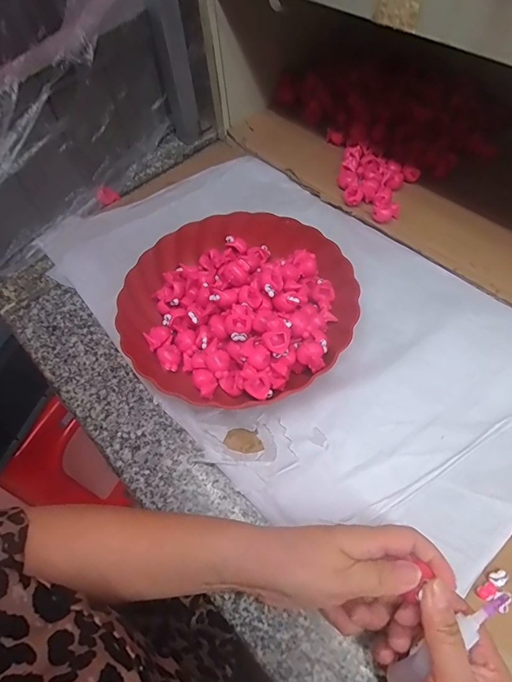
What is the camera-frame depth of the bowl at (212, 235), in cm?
42.8
